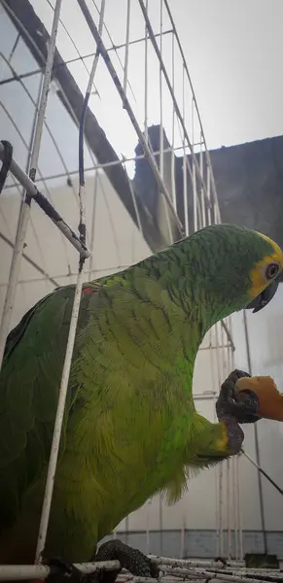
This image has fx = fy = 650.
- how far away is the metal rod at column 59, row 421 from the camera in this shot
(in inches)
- 16.4 inches
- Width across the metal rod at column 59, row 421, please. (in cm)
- 0.4 centimeters
